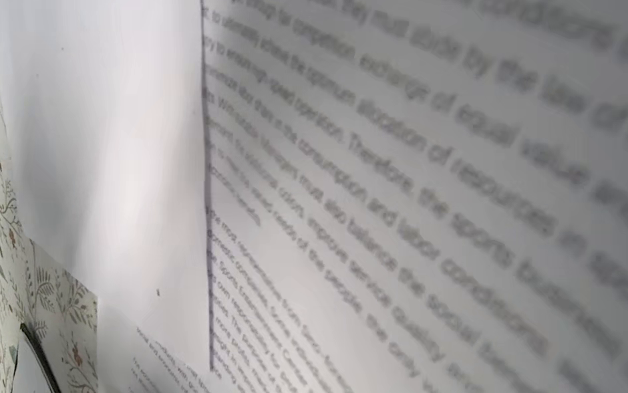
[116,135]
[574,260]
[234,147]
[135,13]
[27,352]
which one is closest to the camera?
[574,260]

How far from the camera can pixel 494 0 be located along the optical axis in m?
0.083

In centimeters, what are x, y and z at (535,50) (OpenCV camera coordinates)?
(3.3, -2.0, 8.1)

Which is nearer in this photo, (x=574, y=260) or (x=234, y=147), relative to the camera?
(x=574, y=260)

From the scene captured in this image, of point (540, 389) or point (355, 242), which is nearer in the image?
point (540, 389)

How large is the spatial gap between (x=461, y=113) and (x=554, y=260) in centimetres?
2.8

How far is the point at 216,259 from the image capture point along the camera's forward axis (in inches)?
5.58

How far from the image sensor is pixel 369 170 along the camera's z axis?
102mm

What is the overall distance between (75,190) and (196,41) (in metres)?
0.118

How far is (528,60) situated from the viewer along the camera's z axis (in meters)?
0.081

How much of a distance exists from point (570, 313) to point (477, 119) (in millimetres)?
34

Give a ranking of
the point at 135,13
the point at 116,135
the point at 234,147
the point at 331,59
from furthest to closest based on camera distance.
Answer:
1. the point at 116,135
2. the point at 135,13
3. the point at 234,147
4. the point at 331,59

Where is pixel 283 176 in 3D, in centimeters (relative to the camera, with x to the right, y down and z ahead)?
(-0.9, -0.5, 11.8)

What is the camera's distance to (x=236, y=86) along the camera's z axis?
0.124m

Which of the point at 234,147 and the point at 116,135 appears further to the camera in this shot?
the point at 116,135

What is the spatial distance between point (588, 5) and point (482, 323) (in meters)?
0.050

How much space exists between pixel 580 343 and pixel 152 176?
5.16 inches

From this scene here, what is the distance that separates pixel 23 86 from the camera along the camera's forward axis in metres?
0.229

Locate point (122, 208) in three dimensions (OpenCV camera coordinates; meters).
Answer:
(-0.081, 0.005, 0.178)

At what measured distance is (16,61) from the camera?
0.230 m

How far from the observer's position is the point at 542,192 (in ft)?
0.270

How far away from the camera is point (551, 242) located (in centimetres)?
8.2
